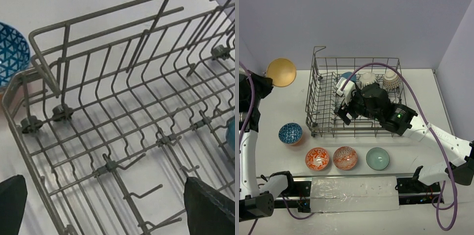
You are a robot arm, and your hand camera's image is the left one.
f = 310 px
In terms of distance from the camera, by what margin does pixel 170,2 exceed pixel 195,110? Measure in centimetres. 11.9cm
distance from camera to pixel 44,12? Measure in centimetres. 59.1cm
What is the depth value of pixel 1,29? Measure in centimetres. 48.4cm
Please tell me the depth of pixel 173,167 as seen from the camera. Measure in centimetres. 50.1cm
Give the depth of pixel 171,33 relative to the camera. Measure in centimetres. 63.8cm
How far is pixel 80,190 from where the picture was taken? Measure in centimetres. 45.8cm
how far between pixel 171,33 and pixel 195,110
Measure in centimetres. 17.8cm
